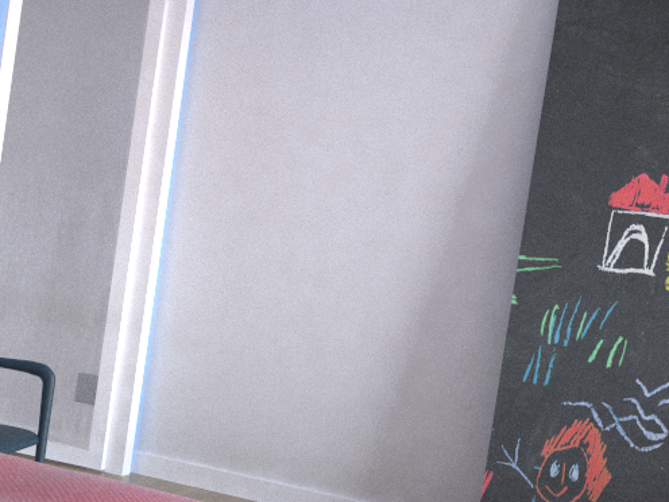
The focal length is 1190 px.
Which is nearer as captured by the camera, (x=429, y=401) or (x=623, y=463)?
(x=623, y=463)

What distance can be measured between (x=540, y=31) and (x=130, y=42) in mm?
1421

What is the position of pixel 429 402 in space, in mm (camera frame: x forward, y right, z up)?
(3861, 305, -488)

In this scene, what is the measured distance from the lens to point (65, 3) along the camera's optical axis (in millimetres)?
4250

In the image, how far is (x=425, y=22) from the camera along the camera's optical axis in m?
3.92

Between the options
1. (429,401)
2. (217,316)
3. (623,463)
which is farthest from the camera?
(217,316)

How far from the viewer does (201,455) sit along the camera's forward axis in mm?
4134

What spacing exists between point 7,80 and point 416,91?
4.43 feet

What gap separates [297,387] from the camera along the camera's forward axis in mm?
4023

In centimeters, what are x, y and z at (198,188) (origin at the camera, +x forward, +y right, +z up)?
(419, -48, 22)

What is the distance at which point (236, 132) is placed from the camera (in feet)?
13.6

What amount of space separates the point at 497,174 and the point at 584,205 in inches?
13.2

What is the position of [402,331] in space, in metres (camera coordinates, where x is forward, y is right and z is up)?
(3.90, 0.22, -0.26)

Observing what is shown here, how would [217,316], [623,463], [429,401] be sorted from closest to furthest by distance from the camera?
1. [623,463]
2. [429,401]
3. [217,316]

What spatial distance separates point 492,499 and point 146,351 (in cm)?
134

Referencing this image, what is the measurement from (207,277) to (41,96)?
90 centimetres

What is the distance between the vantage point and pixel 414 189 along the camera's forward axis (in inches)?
154

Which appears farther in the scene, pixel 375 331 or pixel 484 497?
pixel 375 331

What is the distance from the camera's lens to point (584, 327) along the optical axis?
355cm

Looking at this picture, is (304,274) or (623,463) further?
(304,274)

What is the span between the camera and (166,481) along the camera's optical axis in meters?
4.16

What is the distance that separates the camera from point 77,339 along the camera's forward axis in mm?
4192

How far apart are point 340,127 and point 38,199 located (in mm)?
1135
